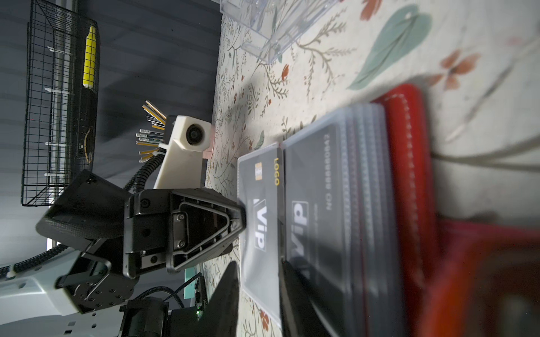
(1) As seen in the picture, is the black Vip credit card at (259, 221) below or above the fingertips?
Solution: above
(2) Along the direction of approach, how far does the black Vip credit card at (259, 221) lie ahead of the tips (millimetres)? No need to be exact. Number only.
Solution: 29
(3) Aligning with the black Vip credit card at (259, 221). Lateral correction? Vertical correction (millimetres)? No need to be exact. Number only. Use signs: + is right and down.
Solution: [-2, -5]
